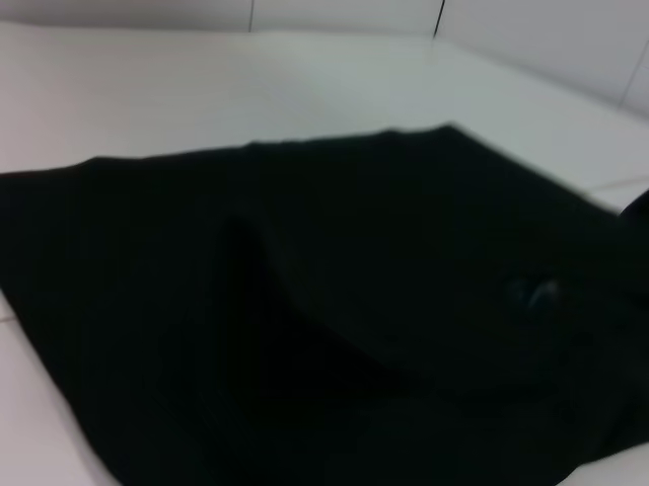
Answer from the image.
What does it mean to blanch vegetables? Boil them briefly, then chill in ice water.
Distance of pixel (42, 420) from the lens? 274 mm
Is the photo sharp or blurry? It is blurry, with soft edges and little detail in the dark areas.
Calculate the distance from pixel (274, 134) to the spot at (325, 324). 311 mm
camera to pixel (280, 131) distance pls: 636 mm
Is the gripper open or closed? I can't tell, because the gripper's jaws can't be made out clearly in this photo.
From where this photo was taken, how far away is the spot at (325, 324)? 362 mm
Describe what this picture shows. A large piece of black fabric lies spread on a white surface, with pale panels behind it and a small shiny patch on its right side.
